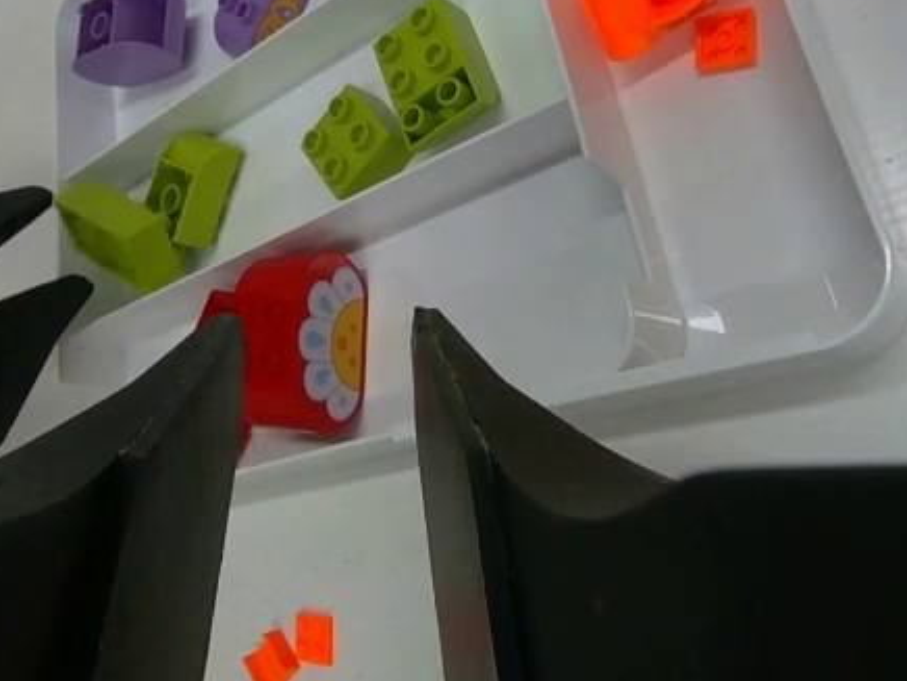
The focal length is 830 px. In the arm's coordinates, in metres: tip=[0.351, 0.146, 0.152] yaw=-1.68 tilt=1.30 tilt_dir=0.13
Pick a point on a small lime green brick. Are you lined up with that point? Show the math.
Small lime green brick: pixel (354, 144)
Spot straight below the gripper: (615, 390)
Error right in the picture ≈ -0.074 m
Error up in the picture ≈ 0.091 m
Picture right, in the arm's axes = (cos(yaw), sin(yaw)) = (cos(-1.68), sin(-1.68)) = (-0.109, -0.994)
Picture up, in the arm's axes = (-sin(yaw), cos(yaw)) = (0.994, -0.109)
Move = error right × picture right + error up × picture up = -0.074 × (-0.109, -0.994) + 0.091 × (0.994, -0.109) = (0.099, 0.064) m
Goal = tip + move = (0.351, 0.146) + (0.099, 0.064) = (0.450, 0.210) m
Length of the move = √(0.099² + 0.064²) = 0.118 m
Lined up (within 0.02 m)? 0.118 ≥ 0.02, so no
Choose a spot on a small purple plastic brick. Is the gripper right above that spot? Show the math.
Small purple plastic brick: pixel (132, 28)
Spot straight below the gripper: (615, 390)
Error right in the picture ≈ -0.192 m
Error up in the picture ≈ 0.180 m
Picture right, in the arm's axes = (cos(yaw), sin(yaw)) = (cos(-1.68), sin(-1.68)) = (-0.109, -0.994)
Picture up, in the arm's axes = (-sin(yaw), cos(yaw)) = (0.994, -0.109)
Move = error right × picture right + error up × picture up = -0.192 × (-0.109, -0.994) + 0.180 × (0.994, -0.109) = (0.200, 0.171) m
Goal = tip + move = (0.351, 0.146) + (0.200, 0.171) = (0.551, 0.317) m
Length of the move = √(0.200² + 0.171²) = 0.263 m
Lined up (within 0.02 m)? 0.263 ≥ 0.02, so no
